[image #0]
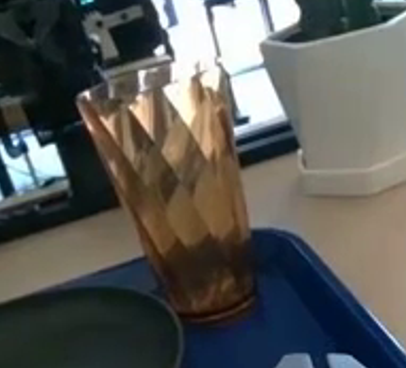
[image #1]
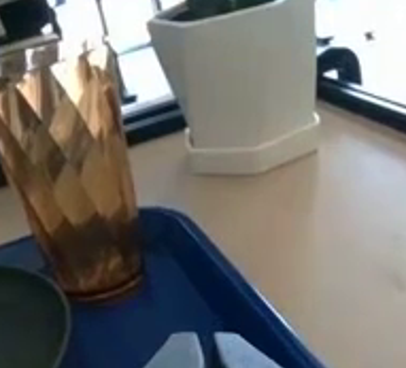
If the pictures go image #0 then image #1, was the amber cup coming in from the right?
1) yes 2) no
1
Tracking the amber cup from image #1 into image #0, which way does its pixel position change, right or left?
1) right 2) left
1
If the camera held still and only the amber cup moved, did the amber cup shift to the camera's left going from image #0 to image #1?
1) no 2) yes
2
